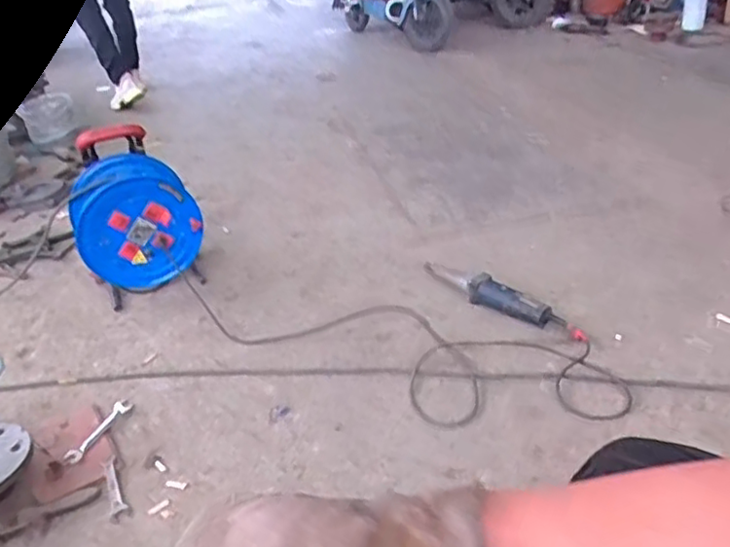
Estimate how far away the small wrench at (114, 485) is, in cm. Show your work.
Opposite edges: (110, 458), (117, 520)
Physical size across the view ≈ 11.2 cm
Size in the image = sqrt((117 - 110)^2 + (520 - 458)^2) = 62 px
Focal length ≈ 650 px
Distance = focal length * physical size / size in the image = 650 * 11.2 / 62 = 117.4 cm
